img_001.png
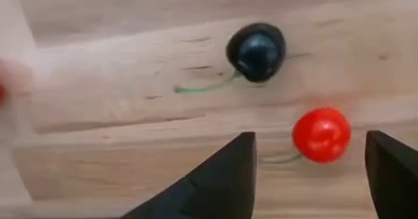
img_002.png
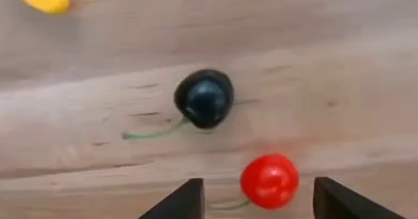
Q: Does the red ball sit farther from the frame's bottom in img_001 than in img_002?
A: Yes.
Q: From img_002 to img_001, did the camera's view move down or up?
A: Down.
